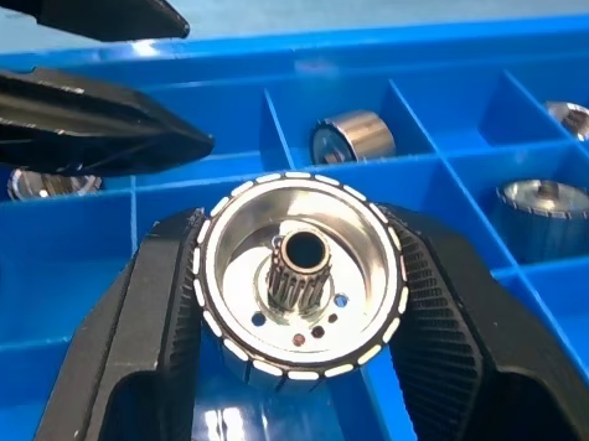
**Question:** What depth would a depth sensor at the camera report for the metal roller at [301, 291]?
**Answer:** Around 7.8 cm

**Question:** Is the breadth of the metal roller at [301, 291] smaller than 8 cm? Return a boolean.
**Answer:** True

